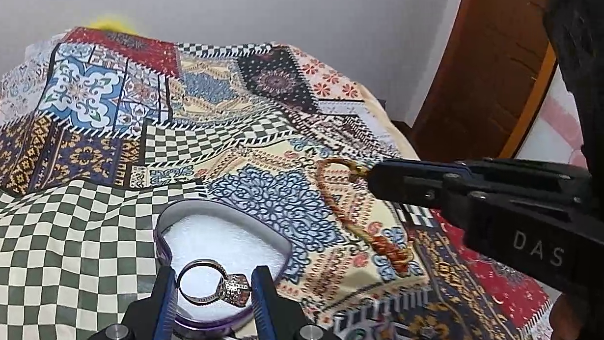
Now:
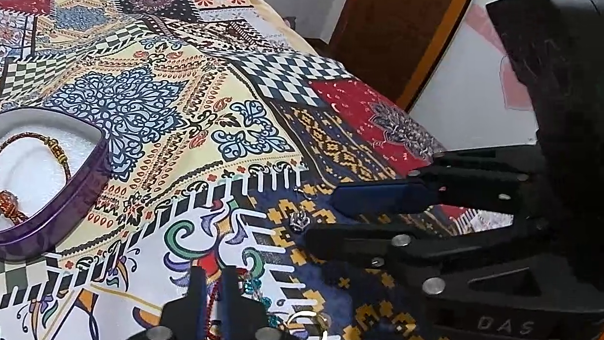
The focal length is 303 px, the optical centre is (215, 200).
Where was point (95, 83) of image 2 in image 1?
[256, 180]
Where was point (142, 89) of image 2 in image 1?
[302, 197]
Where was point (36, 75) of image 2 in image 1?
[178, 145]
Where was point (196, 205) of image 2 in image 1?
[367, 317]
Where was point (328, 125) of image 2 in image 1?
[440, 246]
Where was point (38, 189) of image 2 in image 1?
hidden
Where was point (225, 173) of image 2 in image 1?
[384, 293]
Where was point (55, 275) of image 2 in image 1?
out of view
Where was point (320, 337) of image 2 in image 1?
out of view
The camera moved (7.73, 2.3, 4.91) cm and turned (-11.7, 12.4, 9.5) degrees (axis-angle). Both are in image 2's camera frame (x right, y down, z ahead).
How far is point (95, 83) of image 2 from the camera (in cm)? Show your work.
In image 1: (256, 180)
Lens distortion: too large to triangulate
Estimated depth ≈ 24.6 cm
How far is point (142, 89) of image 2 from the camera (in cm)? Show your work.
In image 1: (302, 197)
Lens distortion: too large to triangulate
Estimated depth ≈ 23.8 cm
